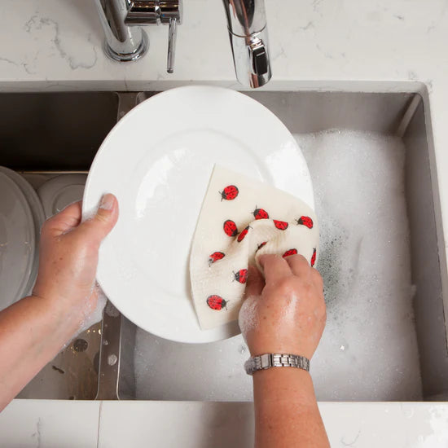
the dish cloth located at <242, 241>, width
(in cm)
15.5 cm
Does the white plate located at <176, 194> have a width larger than 20 cm?
yes
the depth at the dish cloth located at <242, 241>? (in cm)
67.3 cm
Which is closest to the camera between the white plate located at <176, 194> and the wristwatch?
the wristwatch
